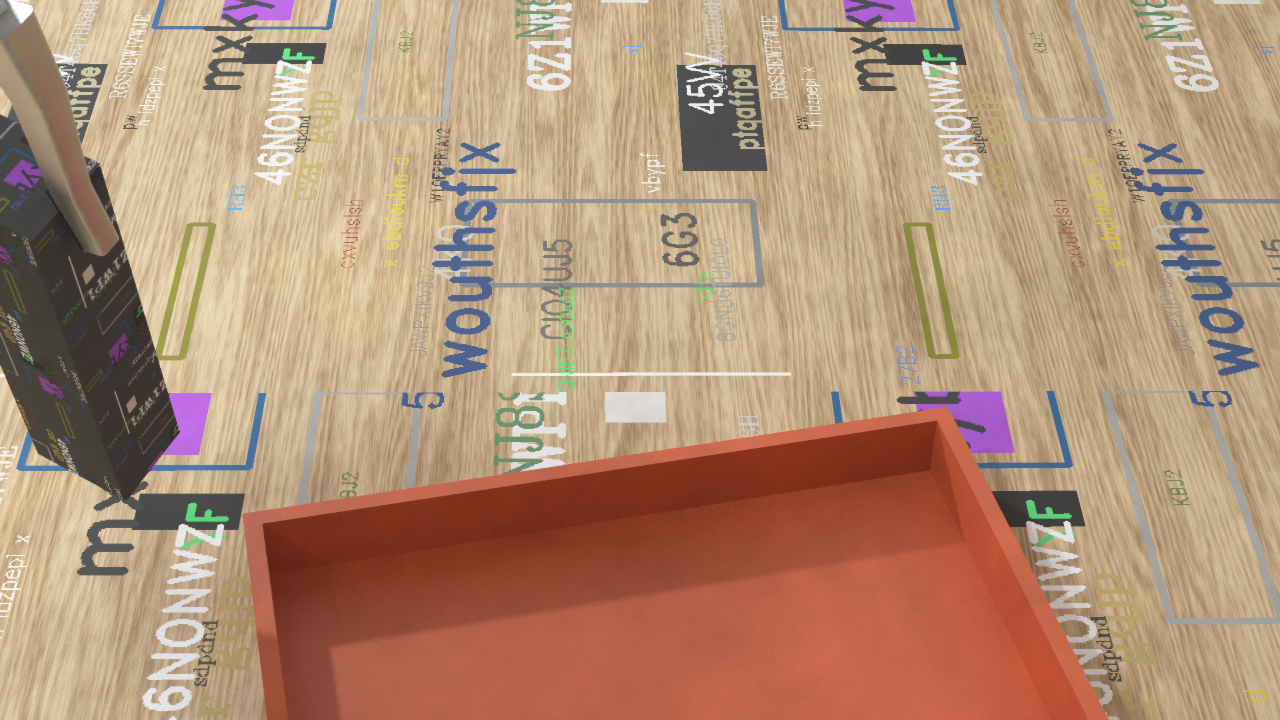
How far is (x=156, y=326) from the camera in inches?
39.12

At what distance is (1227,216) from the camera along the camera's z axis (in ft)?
3.52

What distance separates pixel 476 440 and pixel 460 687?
14.9cm

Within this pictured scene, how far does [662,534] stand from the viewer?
34.94 inches

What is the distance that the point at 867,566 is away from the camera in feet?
2.87

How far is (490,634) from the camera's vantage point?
2.765ft

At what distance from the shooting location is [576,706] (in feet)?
2.67

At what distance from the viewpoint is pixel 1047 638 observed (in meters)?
0.81

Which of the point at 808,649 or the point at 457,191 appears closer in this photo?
the point at 808,649

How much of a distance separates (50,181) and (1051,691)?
0.43m

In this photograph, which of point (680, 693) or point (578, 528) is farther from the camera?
point (578, 528)

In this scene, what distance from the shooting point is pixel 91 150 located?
3.625ft

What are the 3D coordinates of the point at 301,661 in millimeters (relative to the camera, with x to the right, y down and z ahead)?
(-139, 124, 830)

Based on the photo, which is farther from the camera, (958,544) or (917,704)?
(958,544)

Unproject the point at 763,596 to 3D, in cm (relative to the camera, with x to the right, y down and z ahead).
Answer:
(5.3, 10.1, 86.1)

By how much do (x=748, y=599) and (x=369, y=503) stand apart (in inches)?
6.52

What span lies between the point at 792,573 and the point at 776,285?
0.20 m
